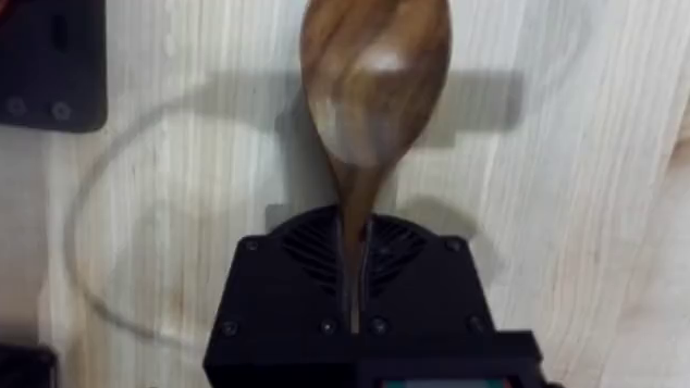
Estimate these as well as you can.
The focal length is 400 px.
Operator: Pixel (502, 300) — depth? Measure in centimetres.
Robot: 22.8
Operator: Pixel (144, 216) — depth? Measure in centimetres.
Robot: 21.0
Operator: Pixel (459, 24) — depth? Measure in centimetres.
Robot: 19.3
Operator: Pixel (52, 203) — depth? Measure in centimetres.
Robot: 20.7
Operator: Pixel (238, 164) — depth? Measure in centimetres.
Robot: 20.5
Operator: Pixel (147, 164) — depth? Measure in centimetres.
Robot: 20.4
